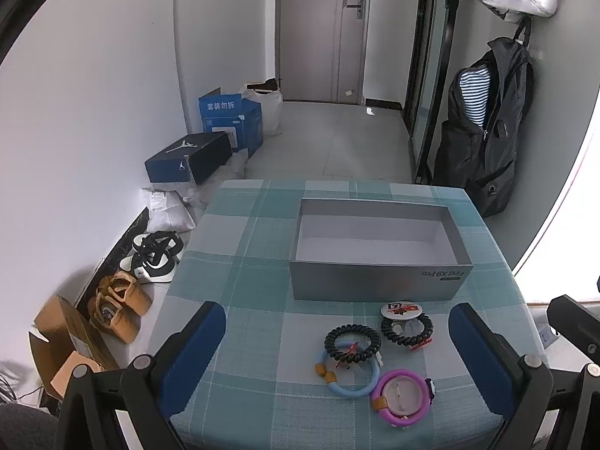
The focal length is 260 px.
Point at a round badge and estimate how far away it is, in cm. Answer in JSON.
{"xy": [396, 310], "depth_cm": 25.4}
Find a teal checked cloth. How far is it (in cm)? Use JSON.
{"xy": [261, 402], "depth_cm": 19.0}
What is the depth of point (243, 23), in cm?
140.1
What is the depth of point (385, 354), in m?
0.233
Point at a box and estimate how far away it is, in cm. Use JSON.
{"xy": [356, 250], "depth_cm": 32.7}
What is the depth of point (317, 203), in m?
0.306
